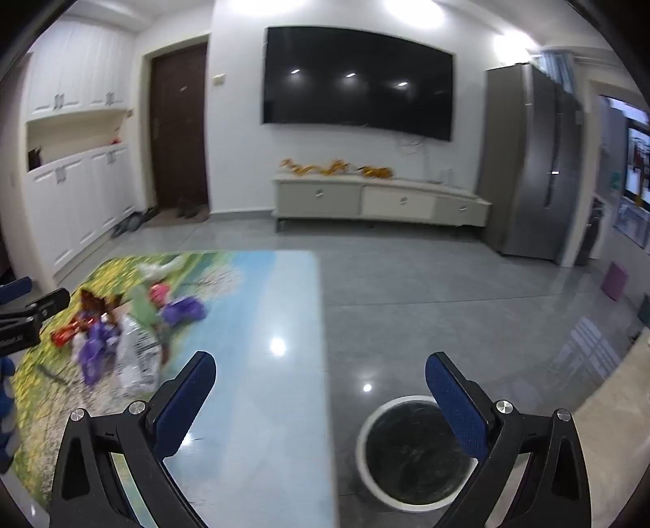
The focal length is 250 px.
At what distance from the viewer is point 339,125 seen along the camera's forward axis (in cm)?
167.8

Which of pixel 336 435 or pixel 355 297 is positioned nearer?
pixel 336 435

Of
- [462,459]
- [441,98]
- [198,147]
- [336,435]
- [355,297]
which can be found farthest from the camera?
[198,147]

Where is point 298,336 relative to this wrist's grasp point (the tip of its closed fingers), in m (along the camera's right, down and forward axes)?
(-0.029, 0.032, 0.186)

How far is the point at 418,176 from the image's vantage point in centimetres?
192.7

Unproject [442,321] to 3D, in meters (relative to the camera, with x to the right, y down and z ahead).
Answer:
(0.564, 0.179, 1.051)

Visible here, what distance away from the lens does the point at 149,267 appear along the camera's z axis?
15.60 inches

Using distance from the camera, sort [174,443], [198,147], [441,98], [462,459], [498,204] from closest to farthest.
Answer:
[174,443]
[462,459]
[441,98]
[498,204]
[198,147]

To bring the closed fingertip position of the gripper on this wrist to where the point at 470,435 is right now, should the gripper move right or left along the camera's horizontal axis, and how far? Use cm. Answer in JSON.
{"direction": "right", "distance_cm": 4.9}

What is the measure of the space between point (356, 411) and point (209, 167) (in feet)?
6.747

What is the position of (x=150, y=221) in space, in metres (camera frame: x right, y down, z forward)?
(-1.821, -0.665, 2.179)

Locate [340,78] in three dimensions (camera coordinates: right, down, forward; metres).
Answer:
(0.152, -1.543, 1.413)

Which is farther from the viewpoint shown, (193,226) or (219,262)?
(193,226)

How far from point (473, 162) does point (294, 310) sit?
2.410 metres

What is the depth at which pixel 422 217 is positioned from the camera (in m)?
1.850

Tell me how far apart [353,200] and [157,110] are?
8.213ft

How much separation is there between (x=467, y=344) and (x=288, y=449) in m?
0.994

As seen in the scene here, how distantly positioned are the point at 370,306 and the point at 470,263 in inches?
40.19

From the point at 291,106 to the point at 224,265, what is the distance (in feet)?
5.469

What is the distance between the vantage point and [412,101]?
4.972 ft

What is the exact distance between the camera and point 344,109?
156.6 cm

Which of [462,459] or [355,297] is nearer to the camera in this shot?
[462,459]

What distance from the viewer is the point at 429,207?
1.803m

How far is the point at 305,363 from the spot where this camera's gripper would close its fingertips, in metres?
0.160

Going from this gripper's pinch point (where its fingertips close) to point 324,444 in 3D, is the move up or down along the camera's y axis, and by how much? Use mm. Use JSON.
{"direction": "down", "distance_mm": 110}

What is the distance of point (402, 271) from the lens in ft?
4.695

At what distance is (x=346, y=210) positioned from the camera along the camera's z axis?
1792 mm
